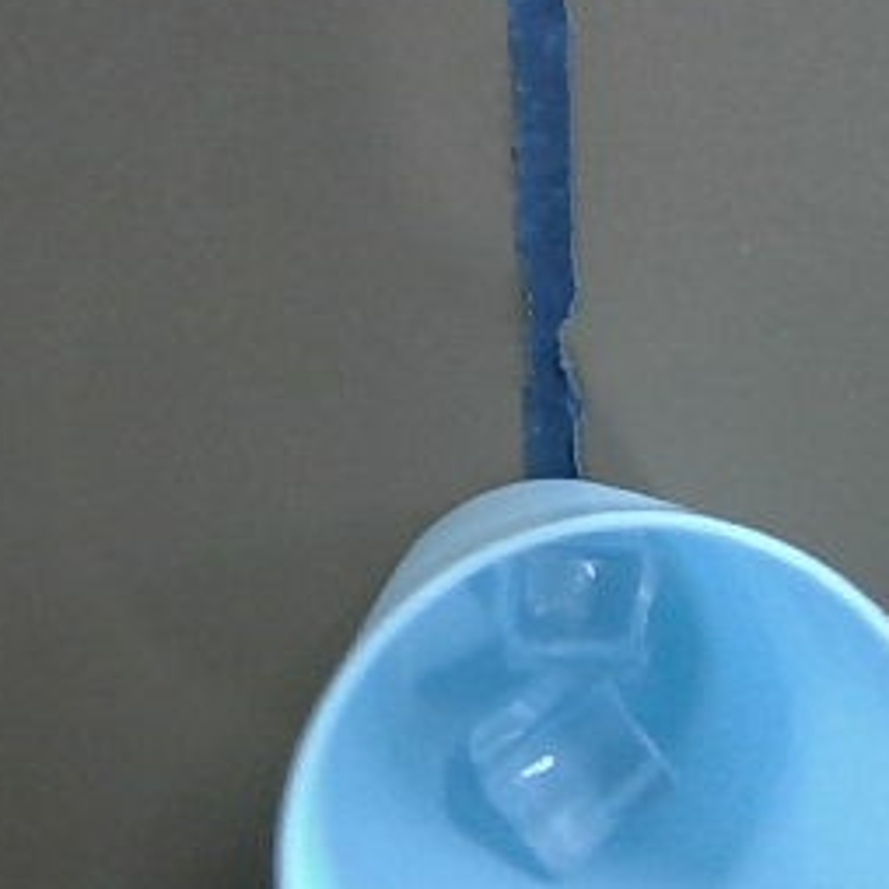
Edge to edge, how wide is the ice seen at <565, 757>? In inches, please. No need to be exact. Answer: 1 inch
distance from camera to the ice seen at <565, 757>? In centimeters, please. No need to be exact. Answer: 25 centimeters
